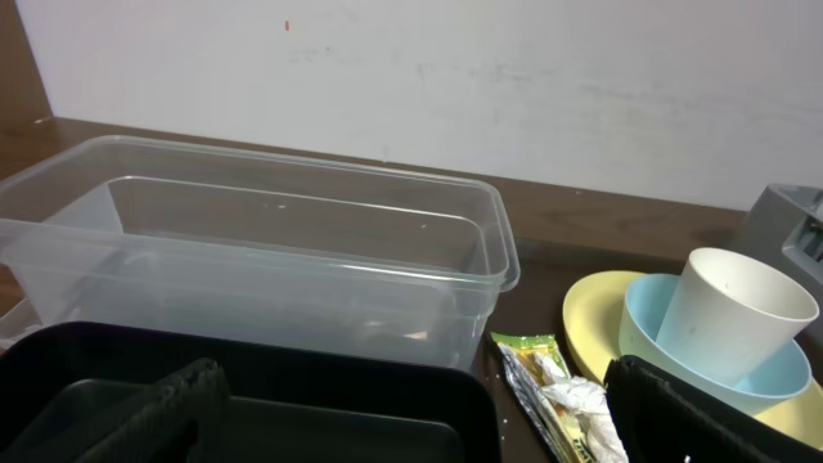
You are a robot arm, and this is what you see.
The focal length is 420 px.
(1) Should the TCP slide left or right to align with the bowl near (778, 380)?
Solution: Right
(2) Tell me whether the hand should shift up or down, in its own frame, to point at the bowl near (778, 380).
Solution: Down
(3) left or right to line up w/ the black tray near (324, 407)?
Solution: Left
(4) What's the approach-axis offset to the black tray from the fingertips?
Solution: 0.117 m
